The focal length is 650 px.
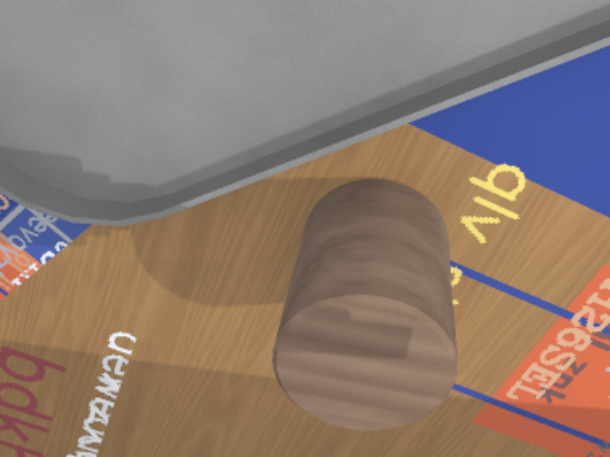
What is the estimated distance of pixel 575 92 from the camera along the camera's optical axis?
184 millimetres

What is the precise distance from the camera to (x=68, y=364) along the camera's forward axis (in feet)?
0.894

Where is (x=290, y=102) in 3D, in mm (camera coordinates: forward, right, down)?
(195, -4, -37)

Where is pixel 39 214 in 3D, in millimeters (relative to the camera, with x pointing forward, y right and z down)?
(233, -90, -4)

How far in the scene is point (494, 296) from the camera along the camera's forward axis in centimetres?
22.6

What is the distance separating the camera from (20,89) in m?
0.206

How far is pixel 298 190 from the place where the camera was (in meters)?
0.214

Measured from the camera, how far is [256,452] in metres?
0.288

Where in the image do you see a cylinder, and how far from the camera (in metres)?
[369, 309], 0.157 metres

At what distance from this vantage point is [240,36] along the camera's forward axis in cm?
18.7

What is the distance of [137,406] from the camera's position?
28.1 cm
